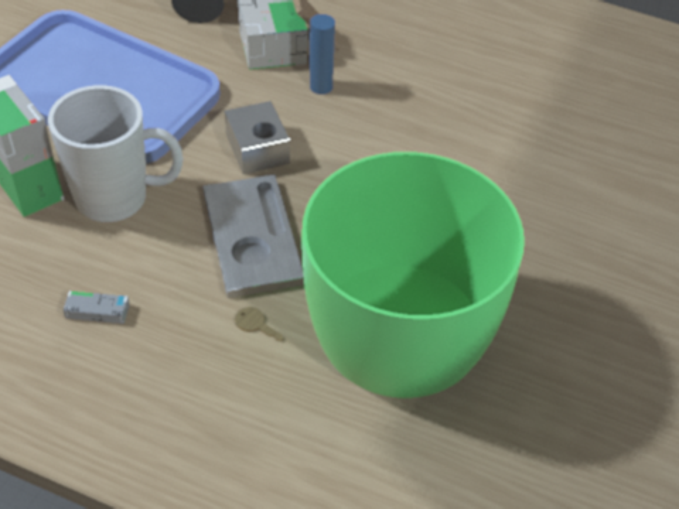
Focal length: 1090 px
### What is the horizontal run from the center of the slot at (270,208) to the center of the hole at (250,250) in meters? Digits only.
0.058

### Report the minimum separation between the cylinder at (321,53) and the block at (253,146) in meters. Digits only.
0.069

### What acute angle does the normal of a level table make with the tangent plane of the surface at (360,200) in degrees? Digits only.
3

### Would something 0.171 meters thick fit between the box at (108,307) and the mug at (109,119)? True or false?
false

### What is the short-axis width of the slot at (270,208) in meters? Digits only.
0.016

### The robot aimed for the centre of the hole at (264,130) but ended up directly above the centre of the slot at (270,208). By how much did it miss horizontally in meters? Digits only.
0.086

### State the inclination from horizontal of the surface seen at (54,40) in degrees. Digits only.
0

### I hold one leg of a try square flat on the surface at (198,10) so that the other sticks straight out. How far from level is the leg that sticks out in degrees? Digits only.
0

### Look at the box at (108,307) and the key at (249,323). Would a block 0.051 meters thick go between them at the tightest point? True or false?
true

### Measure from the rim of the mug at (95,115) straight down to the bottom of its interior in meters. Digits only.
0.102

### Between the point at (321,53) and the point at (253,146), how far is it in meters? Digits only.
0.139

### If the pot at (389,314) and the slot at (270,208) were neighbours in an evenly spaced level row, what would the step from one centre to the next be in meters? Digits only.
0.184

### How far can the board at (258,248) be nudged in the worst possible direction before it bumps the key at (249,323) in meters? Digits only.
0.016

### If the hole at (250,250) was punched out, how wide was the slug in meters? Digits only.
0.036

